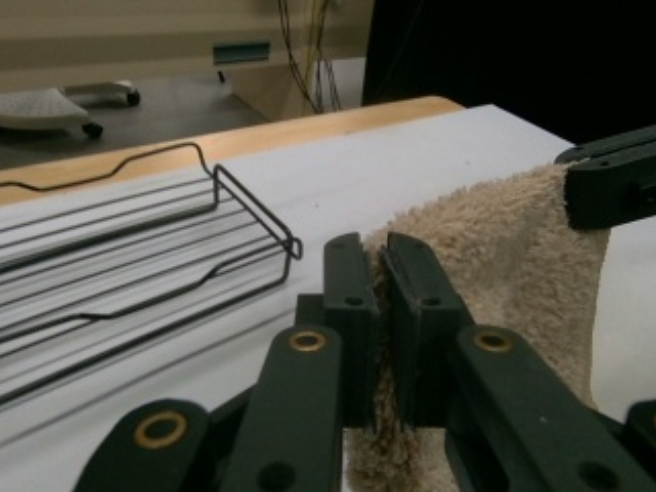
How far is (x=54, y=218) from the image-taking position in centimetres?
35.4

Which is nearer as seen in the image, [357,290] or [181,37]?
[357,290]

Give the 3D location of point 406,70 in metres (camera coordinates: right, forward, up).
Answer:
(0.262, 1.475, 0.582)

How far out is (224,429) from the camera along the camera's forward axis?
6.4cm

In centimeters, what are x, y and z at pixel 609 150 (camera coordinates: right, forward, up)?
(9.9, 15.5, 3.3)

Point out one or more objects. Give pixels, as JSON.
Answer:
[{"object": "wire rack", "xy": [99, 257]}]

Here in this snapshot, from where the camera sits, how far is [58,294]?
29.3cm

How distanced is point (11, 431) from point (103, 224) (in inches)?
6.89

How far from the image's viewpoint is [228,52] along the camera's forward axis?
57.71 inches

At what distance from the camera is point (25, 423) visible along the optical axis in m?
0.23

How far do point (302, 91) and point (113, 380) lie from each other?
1605 millimetres

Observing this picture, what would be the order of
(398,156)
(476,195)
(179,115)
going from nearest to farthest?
(476,195)
(398,156)
(179,115)

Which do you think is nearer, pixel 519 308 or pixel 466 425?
pixel 466 425

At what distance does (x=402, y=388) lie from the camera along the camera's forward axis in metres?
0.08

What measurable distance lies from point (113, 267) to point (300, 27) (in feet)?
4.80

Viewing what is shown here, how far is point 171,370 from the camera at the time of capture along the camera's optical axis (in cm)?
26.0

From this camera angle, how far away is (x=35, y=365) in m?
0.25

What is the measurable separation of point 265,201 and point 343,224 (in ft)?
0.24
